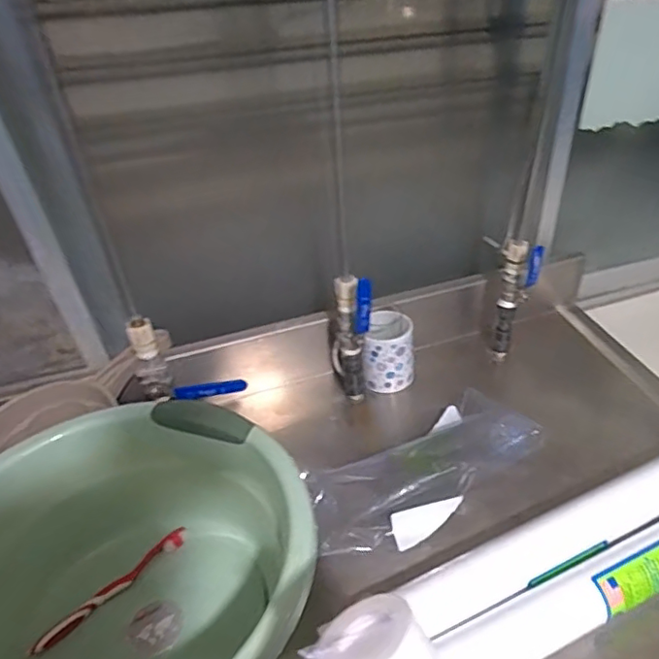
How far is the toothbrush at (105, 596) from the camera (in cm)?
63.2
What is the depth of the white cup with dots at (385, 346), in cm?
85.5
